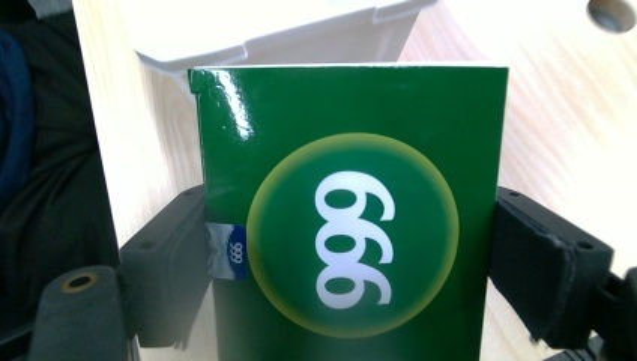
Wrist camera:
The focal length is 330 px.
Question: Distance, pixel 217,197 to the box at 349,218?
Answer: ~3.5 centimeters

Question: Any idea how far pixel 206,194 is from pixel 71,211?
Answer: ~33.3 centimeters

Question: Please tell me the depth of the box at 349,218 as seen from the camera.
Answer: ~8.3 centimeters

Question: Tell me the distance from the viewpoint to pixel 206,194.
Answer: ~8.5 centimeters

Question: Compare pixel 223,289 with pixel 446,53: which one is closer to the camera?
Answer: Pixel 223,289

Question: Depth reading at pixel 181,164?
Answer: ~27.3 centimeters

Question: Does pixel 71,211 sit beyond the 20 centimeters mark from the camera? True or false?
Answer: True

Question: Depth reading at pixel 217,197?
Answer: ~8.5 centimeters

